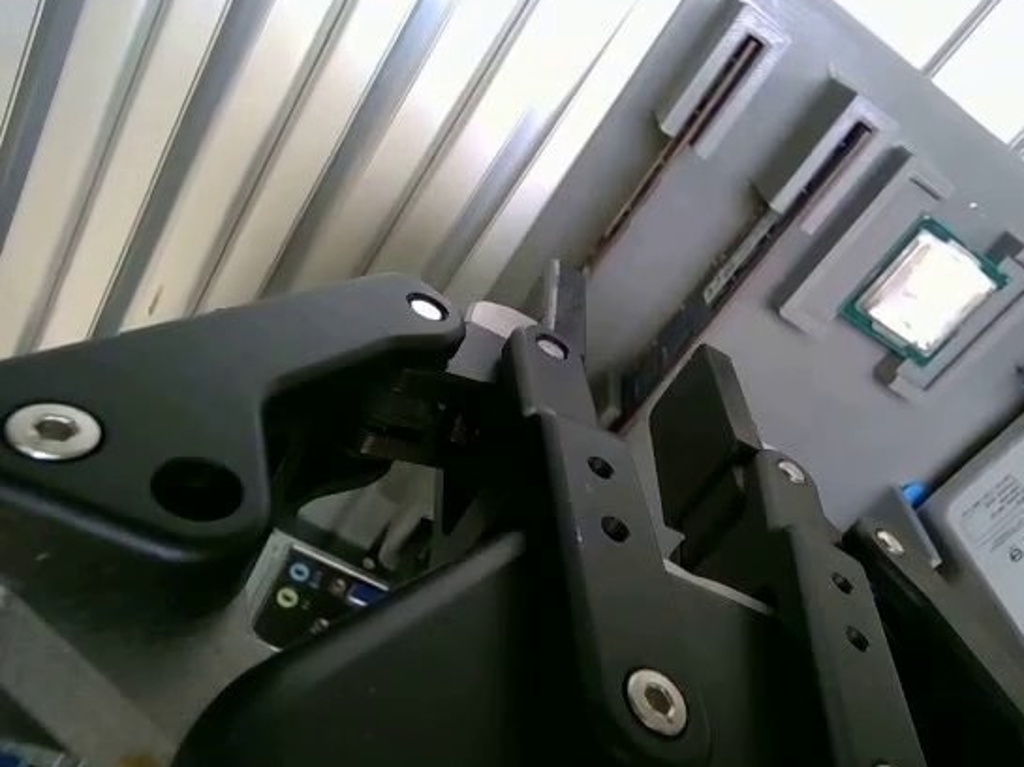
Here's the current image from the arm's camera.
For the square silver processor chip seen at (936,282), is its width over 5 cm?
no

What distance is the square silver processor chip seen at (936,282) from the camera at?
22.1 cm

